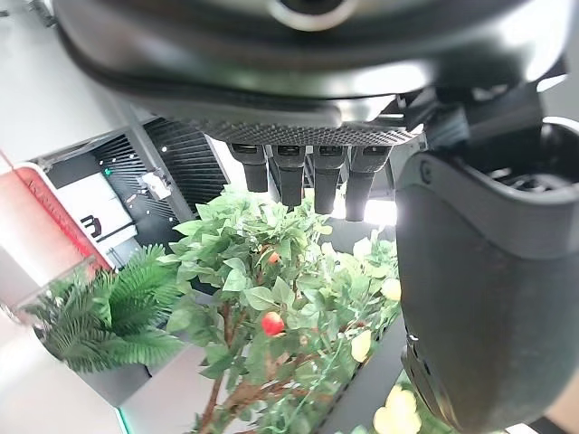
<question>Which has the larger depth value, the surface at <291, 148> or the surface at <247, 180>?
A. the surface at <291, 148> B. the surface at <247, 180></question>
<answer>B</answer>
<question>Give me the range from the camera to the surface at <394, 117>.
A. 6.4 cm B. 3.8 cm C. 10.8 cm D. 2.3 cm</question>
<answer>A</answer>
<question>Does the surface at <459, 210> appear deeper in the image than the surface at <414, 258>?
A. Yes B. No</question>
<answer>B</answer>
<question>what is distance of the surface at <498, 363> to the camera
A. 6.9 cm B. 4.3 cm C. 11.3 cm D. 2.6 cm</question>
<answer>A</answer>
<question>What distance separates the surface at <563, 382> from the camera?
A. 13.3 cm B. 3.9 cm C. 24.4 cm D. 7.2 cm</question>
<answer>D</answer>
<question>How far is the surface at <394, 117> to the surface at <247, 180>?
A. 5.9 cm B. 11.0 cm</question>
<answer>B</answer>
